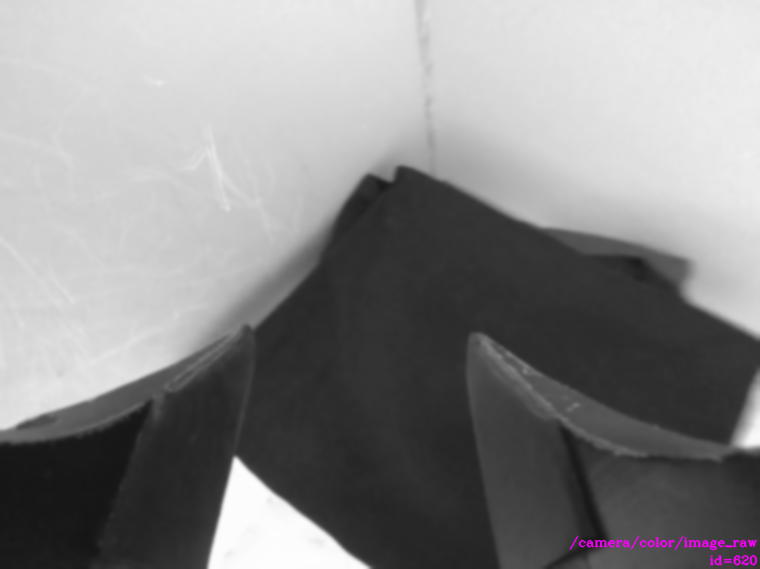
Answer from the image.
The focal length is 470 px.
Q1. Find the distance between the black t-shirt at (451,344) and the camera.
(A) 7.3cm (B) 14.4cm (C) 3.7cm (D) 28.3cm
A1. (D)

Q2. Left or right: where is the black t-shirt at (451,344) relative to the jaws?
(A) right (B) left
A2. (A)

